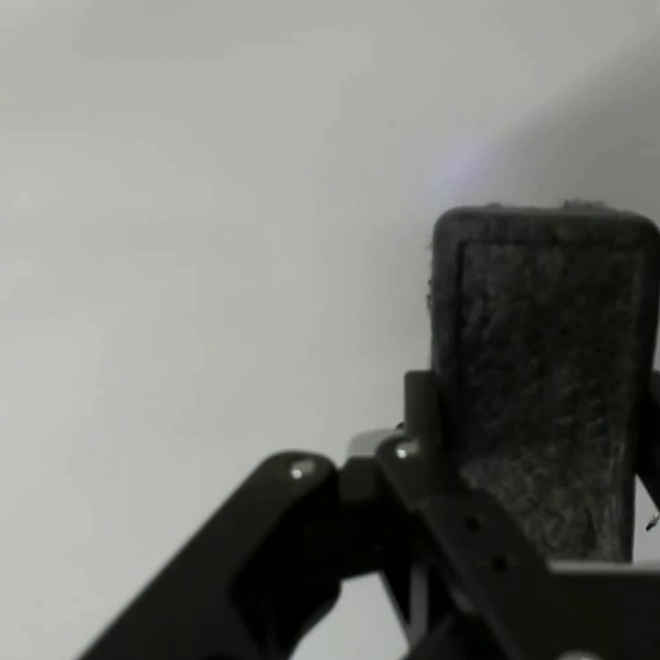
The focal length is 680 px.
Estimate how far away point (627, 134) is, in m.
0.24
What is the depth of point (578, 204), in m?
0.25
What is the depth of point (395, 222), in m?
0.25
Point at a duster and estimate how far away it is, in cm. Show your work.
Location: (548, 355)
Edges: (432, 369), (643, 388)
Size in the image = √((643 − 432)² + (388 − 369)²) = 212 px
Real size ≈ 4.6 cm
Distance = focal length × real size / size in the image = 680 × 4.6 / 212 = 14.8 cm
